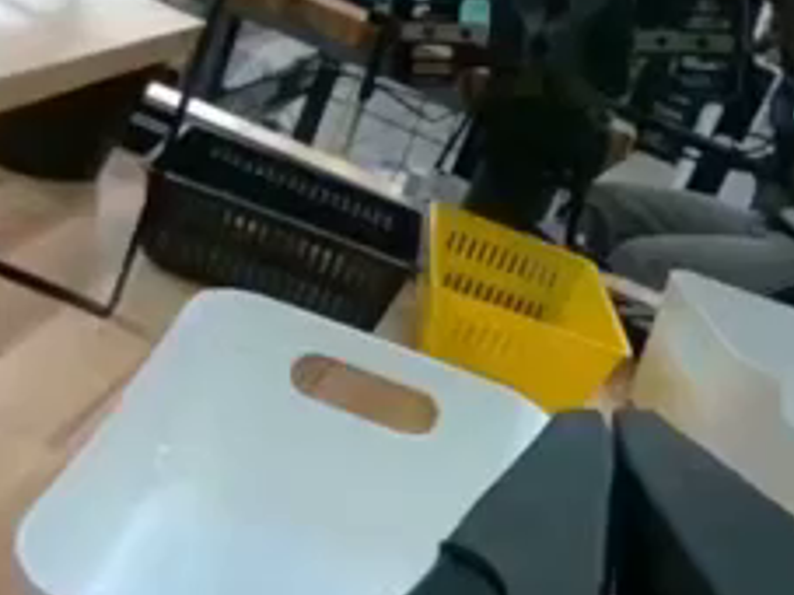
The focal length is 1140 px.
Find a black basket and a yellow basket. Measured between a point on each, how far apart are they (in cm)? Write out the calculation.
Black basket: pixel (260, 225), depth: about 60.1 cm
Yellow basket: pixel (557, 341), depth: about 61.2 cm
Difference across the image: about 16.9 cm
Depth difference = 61.2 - 60.1 = 1.1 cm
Straight-line distance = sqrt(difference across the image^2 + depth difference^2) = sqrt(16.9^2 + 1.1^2) = 16.9 cm
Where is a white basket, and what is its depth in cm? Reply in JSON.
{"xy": [718, 383], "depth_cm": 61.3}
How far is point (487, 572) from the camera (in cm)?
7.2
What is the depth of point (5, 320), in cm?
49.8
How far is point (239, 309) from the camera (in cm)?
41.8
